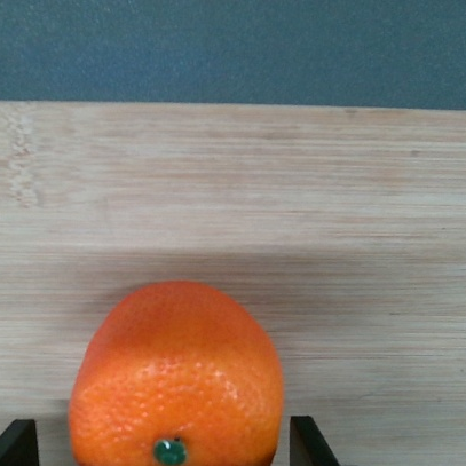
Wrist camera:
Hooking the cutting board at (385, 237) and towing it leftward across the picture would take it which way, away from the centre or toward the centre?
toward the centre
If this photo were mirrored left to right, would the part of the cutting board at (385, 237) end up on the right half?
no
